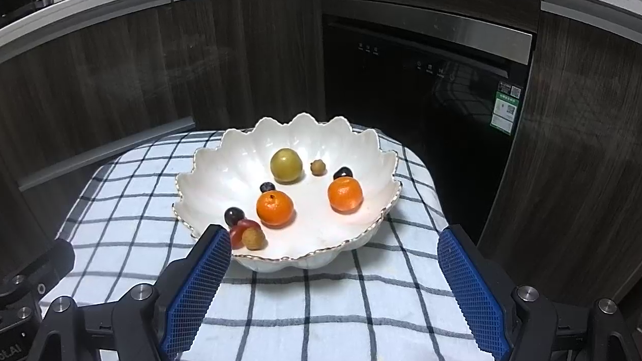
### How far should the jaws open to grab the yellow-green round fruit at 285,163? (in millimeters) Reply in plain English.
The breadth of the yellow-green round fruit at 285,163 is about 47 mm.

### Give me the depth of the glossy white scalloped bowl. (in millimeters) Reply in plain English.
Relative to the camera, the glossy white scalloped bowl sits at a depth of 453 mm.

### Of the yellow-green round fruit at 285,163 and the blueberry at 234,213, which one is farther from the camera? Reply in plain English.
Of the blueberry at 234,213 and the yellow-green round fruit at 285,163, the more distant from the viewpoint is the yellow-green round fruit.

